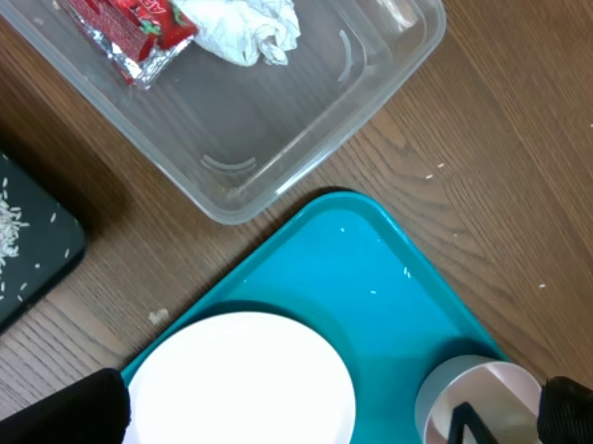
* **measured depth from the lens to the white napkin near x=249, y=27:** 27.8 centimetres.
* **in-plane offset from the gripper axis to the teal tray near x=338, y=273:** Right: 0.2 centimetres and down: 11.2 centimetres.
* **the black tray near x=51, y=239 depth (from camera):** 29.9 centimetres.
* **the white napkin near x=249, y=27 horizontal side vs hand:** Left.
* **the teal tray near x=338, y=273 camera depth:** 36.5 centimetres.
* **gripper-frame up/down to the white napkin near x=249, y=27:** Up: 7.4 centimetres.
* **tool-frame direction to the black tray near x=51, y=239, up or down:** Down.
